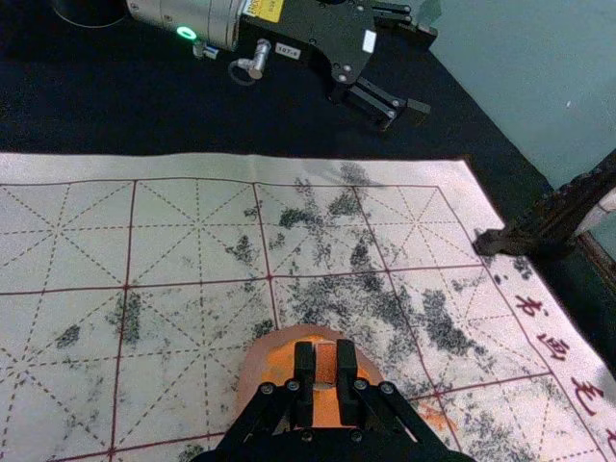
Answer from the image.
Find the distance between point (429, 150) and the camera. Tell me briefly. Somewhere near 17.2 inches.
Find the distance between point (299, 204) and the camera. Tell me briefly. Somewhere near 13.3 inches.
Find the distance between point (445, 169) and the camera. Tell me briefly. Somewhere near 16.5 inches.
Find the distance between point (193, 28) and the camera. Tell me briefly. Somewhere near 10.4 inches.
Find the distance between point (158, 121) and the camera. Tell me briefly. Somewhere near 14.5 inches.
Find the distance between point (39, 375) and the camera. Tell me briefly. Somewhere near 8.3 inches.
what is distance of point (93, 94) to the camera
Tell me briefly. About 14.8 inches from the camera.
